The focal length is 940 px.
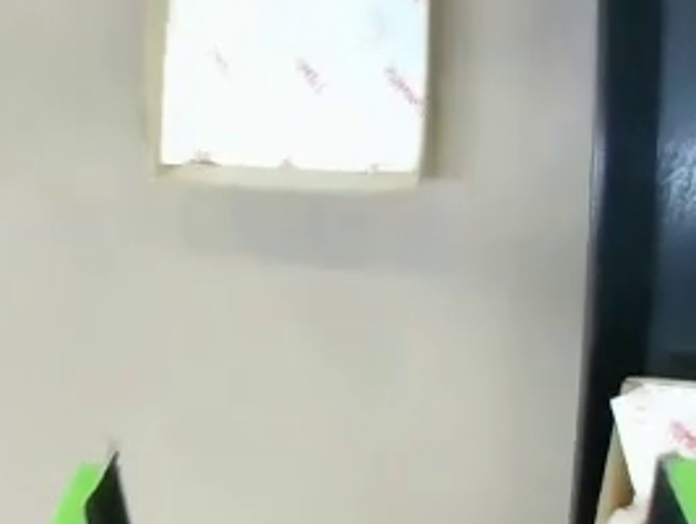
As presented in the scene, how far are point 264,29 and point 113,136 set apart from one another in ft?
0.34

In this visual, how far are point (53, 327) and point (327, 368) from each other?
6.71 inches

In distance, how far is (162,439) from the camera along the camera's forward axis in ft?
1.54

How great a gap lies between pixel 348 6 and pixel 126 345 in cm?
20.8

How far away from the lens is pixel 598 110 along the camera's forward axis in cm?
31.8

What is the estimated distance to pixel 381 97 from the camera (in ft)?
1.25

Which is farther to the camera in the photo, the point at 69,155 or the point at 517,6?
the point at 69,155

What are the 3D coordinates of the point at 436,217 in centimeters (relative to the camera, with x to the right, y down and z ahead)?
(3.6, -1.8, 38.3)

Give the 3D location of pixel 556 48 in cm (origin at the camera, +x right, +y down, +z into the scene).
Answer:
(8.0, -8.1, 34.8)

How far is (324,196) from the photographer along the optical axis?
40.6 centimetres

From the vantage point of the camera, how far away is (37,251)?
0.49 m

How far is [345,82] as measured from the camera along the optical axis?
0.39 metres

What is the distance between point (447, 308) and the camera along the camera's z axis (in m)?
0.39

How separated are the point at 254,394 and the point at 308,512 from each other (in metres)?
0.06

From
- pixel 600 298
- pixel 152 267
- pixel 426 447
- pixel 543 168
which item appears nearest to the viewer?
pixel 600 298

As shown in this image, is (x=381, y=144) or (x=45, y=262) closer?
(x=381, y=144)

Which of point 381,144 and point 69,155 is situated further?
point 69,155

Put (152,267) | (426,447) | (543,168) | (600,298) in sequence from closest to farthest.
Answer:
(600,298)
(543,168)
(426,447)
(152,267)

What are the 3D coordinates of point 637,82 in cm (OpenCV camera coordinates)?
(10.3, -6.4, 32.2)

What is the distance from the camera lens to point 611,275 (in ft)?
1.08

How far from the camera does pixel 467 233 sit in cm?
37.7

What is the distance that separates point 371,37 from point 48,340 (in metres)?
0.25

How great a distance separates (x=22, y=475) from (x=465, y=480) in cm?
28.1
